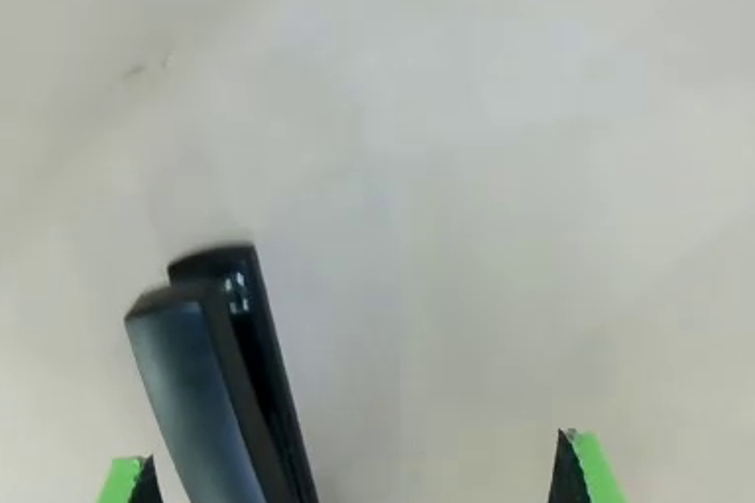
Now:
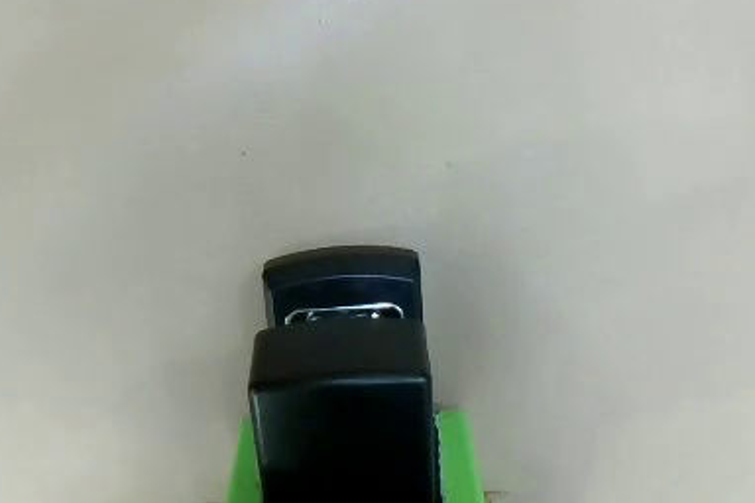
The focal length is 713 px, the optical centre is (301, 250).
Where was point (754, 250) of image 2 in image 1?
[466, 226]
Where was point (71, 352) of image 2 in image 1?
[62, 322]
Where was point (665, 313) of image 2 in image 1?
[402, 274]
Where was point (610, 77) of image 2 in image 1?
[340, 127]
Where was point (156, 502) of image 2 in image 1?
[115, 411]
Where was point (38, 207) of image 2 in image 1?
[37, 241]
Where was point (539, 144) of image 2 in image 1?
[299, 176]
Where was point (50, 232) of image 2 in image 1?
[44, 254]
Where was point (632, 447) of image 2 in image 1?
[398, 366]
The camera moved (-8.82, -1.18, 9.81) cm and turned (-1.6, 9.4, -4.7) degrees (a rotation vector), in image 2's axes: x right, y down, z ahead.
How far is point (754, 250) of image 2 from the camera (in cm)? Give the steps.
Match in image 1: (466, 226)
Lens distortion: too large to triangulate
Estimated depth ≈ 14.3 cm
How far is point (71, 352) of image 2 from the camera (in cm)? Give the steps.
Match in image 1: (62, 322)
Lens distortion: too large to triangulate
Estimated depth ≈ 15.8 cm
